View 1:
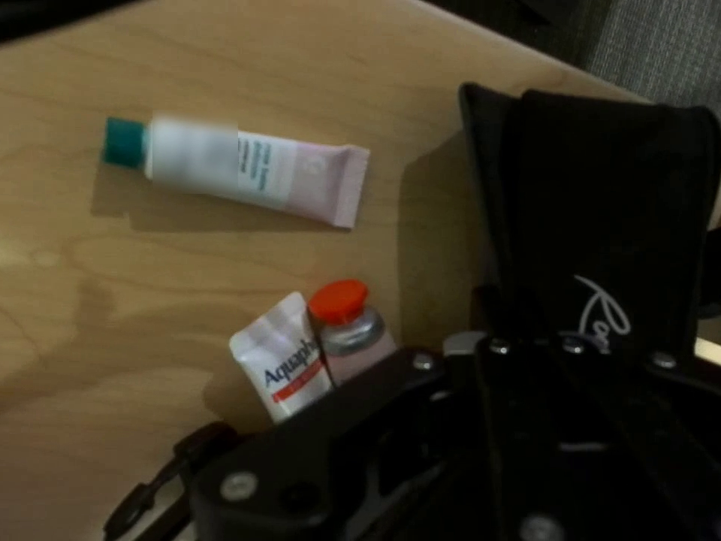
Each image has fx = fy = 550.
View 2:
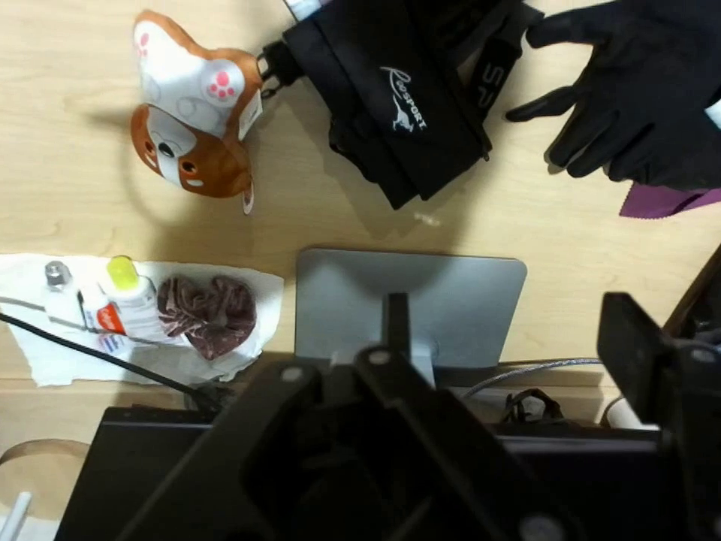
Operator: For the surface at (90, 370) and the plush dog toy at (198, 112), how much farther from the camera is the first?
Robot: Approx. 23.0 cm
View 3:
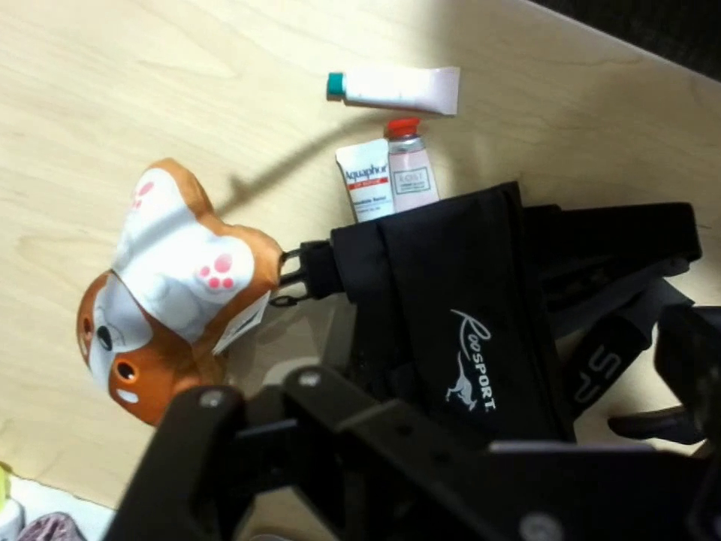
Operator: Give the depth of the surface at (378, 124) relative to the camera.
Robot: Approx. 30.3 cm
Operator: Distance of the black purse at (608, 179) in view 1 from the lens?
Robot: Approx. 15.9 cm
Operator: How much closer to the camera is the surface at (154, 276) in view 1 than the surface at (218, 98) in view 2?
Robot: 24.2 cm
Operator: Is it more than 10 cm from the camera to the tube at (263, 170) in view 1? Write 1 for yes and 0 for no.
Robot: 1
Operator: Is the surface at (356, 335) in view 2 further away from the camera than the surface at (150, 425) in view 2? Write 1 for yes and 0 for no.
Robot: 1
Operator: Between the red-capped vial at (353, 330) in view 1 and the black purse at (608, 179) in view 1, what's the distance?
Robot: Approx. 8.8 cm
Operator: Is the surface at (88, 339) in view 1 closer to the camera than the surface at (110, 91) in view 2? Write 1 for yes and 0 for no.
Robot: 1
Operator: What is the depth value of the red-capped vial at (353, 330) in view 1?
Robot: Approx. 16.3 cm
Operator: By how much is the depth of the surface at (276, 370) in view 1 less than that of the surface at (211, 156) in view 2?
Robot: 26.9 cm
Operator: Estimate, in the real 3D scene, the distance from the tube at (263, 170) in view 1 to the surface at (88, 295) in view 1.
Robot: Approx. 5.7 cm
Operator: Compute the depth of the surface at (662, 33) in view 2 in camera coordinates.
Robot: Approx. 39.7 cm
